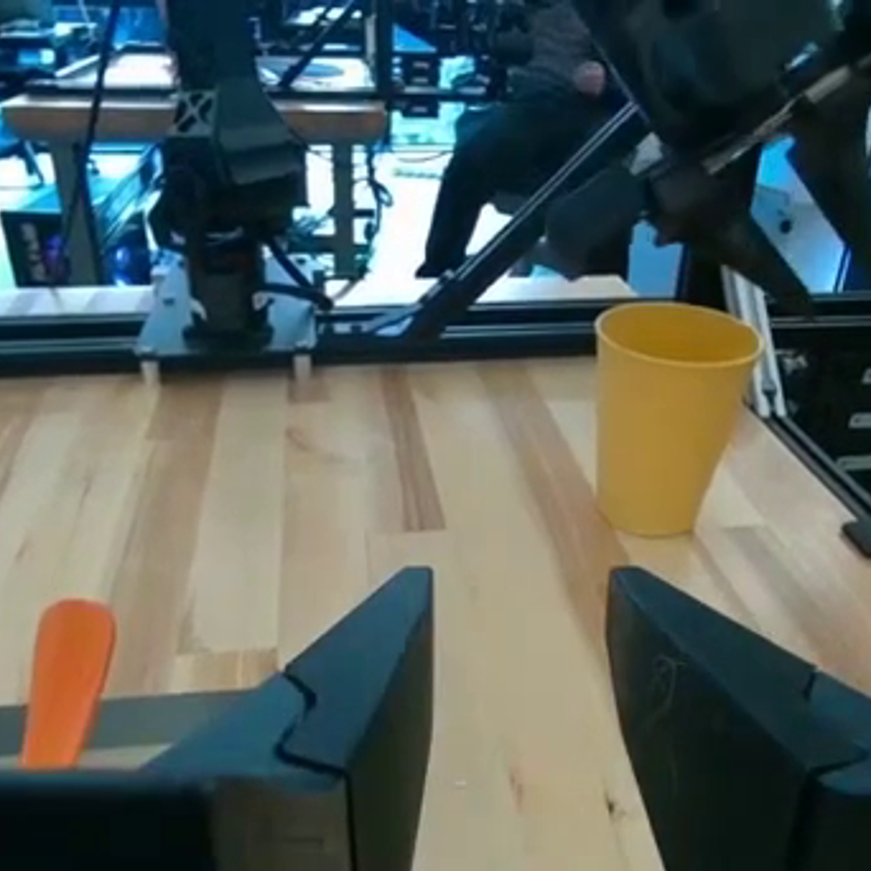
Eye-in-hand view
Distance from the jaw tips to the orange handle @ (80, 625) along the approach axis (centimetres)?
8.5 centimetres
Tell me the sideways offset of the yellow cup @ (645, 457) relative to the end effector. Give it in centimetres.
right 8.6 centimetres
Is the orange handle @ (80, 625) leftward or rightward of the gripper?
left
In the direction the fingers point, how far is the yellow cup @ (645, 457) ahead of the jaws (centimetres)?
29.4 centimetres
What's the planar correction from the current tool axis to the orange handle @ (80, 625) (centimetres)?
left 10.5 centimetres and down 5.4 centimetres
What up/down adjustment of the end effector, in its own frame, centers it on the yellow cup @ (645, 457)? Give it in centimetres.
down 8.1 centimetres
